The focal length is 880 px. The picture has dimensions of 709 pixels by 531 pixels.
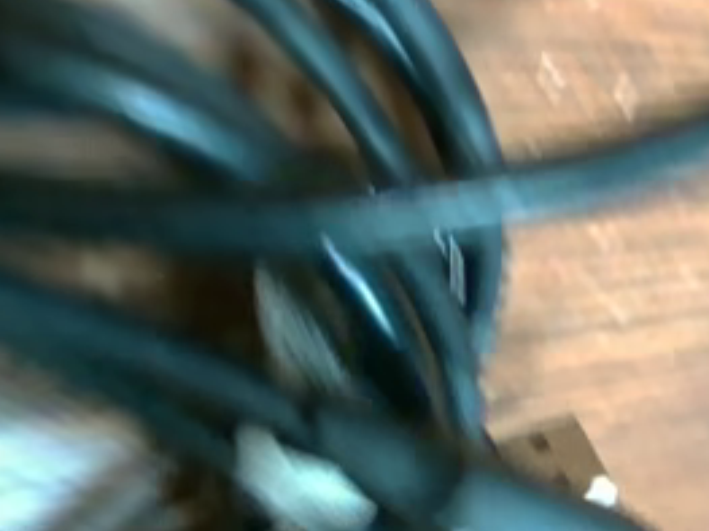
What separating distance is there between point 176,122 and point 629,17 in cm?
5.5

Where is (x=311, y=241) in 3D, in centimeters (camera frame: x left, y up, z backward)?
(0.4, 0.2, -7.6)

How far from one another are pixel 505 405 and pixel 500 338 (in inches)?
0.54

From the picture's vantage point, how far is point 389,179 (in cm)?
8.7

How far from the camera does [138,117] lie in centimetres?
7.5

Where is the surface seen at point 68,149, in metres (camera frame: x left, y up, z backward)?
(0.025, 0.010, -0.076)

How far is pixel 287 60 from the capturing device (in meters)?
0.083

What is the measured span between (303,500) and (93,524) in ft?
0.103

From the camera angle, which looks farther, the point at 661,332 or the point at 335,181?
the point at 661,332

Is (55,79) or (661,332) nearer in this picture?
(55,79)

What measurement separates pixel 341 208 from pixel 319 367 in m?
0.020

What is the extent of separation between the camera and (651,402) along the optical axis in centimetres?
14.6

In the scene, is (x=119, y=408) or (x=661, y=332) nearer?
(x=119, y=408)

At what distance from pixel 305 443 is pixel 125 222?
2.6 cm

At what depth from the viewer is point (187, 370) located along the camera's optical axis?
3.21 inches

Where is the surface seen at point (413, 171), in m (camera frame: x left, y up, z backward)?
(-0.006, 0.009, -0.088)

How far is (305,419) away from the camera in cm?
8.2

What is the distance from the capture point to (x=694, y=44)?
0.109 metres

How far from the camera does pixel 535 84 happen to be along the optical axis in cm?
9.9

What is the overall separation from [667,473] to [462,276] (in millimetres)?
88

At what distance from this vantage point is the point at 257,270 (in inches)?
3.55
